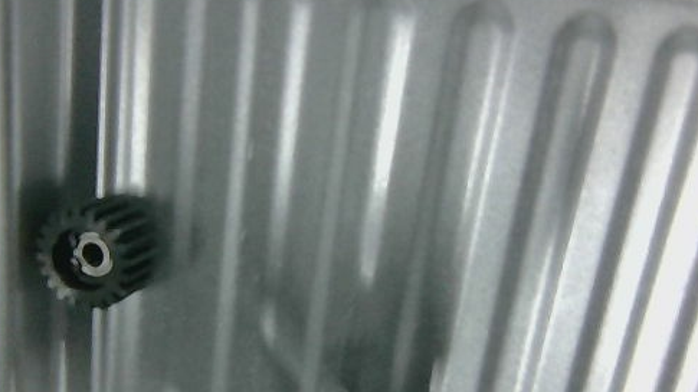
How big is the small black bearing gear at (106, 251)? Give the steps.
True span ≈ 2.3 cm
Endpoints: (43, 273), (155, 234)
Span in the image = sqrt((155 - 43)^2 + (273 - 234)^2) = 119 px
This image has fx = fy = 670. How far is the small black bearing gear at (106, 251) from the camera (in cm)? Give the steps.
Depth = focal length * true span / span in the image = 670 * 2.3 / 119 = 12.9 cm
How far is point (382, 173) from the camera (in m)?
0.140
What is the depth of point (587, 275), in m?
0.146
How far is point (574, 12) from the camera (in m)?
0.130
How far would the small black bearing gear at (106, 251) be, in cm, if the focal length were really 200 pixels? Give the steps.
Depth = focal length * true span / span in the image = 200 * 2.3 / 119 = 3.9 cm
